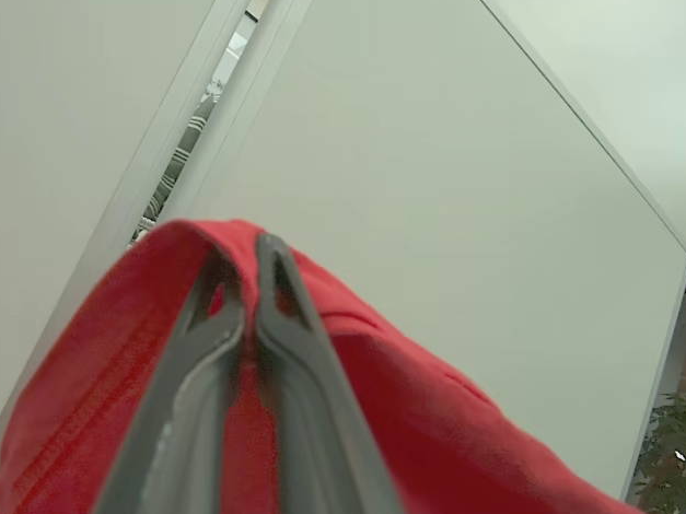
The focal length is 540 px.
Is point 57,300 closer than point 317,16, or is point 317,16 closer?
point 57,300

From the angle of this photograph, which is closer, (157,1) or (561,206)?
(157,1)

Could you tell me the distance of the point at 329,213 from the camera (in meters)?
0.55

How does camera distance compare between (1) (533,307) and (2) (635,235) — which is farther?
(2) (635,235)

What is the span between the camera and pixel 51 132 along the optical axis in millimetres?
361

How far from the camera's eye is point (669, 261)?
107.3cm

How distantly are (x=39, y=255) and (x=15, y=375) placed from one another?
0.09m

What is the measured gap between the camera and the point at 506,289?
760 millimetres

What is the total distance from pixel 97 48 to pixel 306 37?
0.21 meters

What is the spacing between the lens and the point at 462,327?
2.323 ft

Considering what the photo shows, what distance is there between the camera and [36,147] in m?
0.35

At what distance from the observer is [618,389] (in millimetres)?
1002

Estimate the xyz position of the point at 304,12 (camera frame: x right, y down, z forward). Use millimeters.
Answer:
(-36, -238, 507)

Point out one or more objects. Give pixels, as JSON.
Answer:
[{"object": "garment", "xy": [457, 458]}]

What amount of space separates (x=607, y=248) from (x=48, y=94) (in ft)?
2.78

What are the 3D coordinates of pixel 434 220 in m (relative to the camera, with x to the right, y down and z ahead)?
(0.103, -0.044, 0.657)

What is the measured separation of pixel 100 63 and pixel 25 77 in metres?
0.06

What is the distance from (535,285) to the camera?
80.3cm
